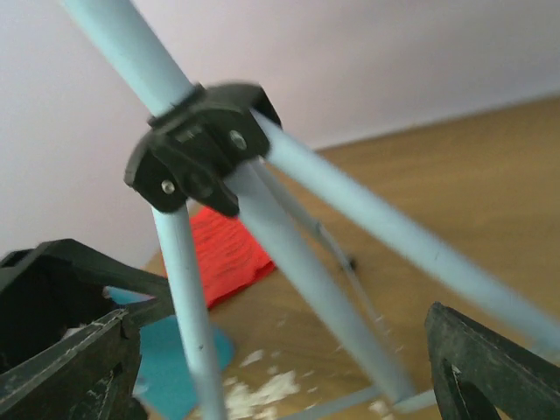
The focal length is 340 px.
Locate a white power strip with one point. I can't tell, because I don't see any white power strip.
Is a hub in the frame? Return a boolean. True
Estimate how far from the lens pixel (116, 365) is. 0.083 meters.
